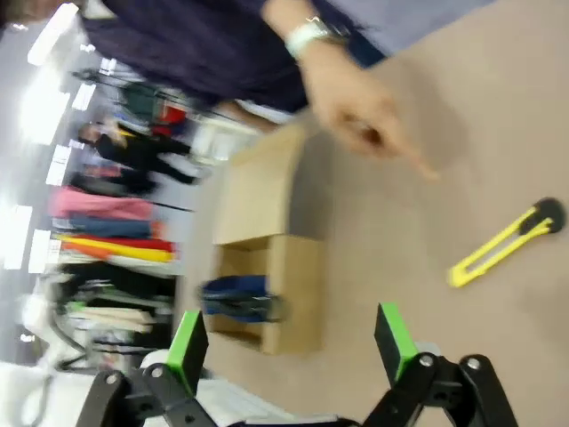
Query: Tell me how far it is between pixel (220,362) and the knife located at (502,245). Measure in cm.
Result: About 68 cm.
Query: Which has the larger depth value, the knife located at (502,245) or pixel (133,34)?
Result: Pixel (133,34).
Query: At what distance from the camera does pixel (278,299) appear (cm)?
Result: About 45 cm.
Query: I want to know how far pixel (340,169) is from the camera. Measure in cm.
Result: About 53 cm.
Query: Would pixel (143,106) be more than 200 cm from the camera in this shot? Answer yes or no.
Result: Yes.
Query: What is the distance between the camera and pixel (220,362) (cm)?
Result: About 73 cm.
